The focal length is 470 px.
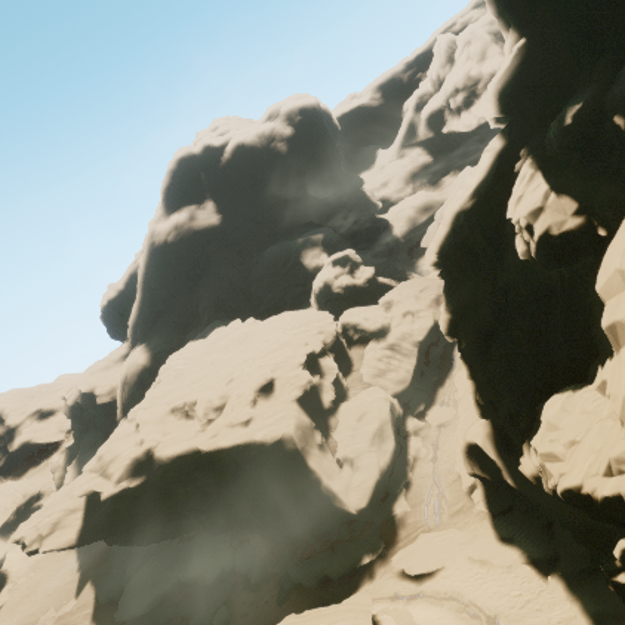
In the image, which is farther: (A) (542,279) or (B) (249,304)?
(B) (249,304)

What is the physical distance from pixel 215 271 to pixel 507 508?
53.0 metres

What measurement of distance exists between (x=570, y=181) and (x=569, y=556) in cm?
2016

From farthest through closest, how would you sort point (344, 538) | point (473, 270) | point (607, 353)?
point (344, 538), point (473, 270), point (607, 353)

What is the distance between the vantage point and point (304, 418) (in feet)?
139

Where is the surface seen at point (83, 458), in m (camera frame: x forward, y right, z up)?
(78.58, -37.09, -23.29)

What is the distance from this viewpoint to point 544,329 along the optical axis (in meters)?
23.0

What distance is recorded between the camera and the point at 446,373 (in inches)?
1879

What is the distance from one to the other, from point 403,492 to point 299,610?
11.5m

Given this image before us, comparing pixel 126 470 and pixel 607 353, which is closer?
pixel 607 353

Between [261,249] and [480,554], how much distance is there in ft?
188

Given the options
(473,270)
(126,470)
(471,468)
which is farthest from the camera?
(126,470)

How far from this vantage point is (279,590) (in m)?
40.1

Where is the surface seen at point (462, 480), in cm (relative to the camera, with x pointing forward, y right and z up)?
(3600, 1101, -1219)

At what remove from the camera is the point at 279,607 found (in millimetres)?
39097

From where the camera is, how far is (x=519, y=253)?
2076 centimetres

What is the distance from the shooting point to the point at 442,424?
4336 cm

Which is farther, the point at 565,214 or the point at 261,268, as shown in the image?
the point at 261,268

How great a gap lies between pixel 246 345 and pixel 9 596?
48564 millimetres

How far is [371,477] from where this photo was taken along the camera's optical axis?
38255mm

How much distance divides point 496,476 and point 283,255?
49.0m

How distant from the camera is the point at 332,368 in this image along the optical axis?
47.8 metres

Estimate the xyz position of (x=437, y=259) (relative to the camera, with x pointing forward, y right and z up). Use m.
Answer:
(27.96, 7.39, 3.20)
